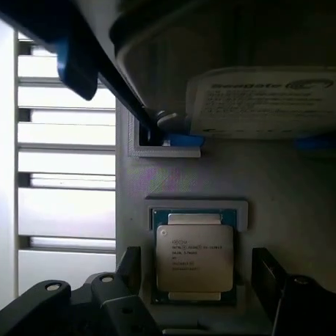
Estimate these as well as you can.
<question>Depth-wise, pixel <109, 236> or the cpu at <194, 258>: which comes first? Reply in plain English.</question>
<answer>The closer one is the cpu at <194, 258>.</answer>
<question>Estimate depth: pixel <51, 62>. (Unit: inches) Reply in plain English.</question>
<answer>Looks like 6.8 inches.</answer>
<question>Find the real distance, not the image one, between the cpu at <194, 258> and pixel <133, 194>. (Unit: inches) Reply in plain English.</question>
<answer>approx 1.9 inches</answer>
